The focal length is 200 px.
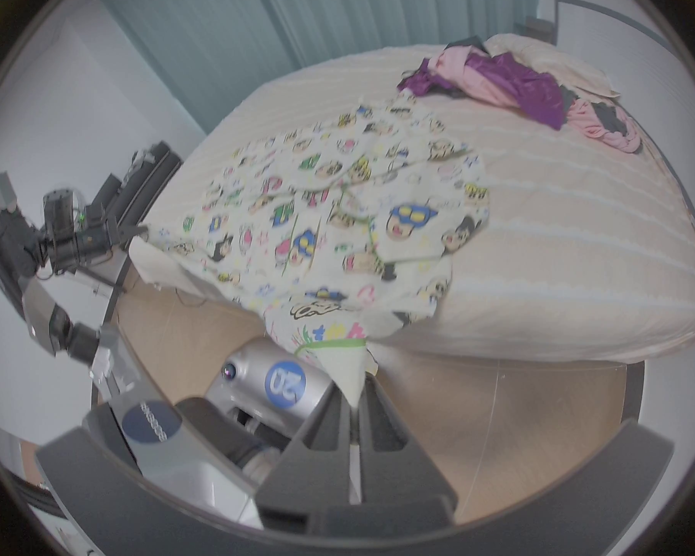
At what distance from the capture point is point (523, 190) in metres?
0.198

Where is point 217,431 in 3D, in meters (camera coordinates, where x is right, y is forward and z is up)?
(-0.194, 0.221, -0.231)

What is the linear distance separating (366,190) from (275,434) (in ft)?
1.740

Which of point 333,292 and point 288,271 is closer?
point 333,292

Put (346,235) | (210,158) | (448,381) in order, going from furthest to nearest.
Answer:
(210,158)
(448,381)
(346,235)

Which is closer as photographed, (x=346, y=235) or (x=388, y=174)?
(x=346, y=235)

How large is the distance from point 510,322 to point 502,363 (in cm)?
44.2

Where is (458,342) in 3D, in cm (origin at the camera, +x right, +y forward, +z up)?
(13.3, 21.4, -7.8)

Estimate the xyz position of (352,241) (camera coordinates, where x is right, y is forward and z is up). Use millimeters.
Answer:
(6, 227, 42)

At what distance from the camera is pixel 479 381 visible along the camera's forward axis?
0.459m

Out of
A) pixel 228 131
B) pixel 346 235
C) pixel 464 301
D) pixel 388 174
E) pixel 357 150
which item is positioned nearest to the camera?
pixel 464 301

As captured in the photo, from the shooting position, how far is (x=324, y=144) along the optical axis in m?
0.353

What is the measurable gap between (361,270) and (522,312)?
0.181m

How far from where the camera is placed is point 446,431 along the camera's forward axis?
0.429 meters

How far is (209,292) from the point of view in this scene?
0.409 meters

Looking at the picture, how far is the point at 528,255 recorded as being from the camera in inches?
6.75

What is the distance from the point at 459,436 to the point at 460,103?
32.38 inches

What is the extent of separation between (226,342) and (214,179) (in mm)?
642

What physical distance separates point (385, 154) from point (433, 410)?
24.57 inches

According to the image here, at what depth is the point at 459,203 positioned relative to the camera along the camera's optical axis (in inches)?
8.57

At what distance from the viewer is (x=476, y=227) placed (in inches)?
7.77

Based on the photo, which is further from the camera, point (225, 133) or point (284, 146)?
point (225, 133)

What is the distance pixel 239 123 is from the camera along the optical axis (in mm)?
666
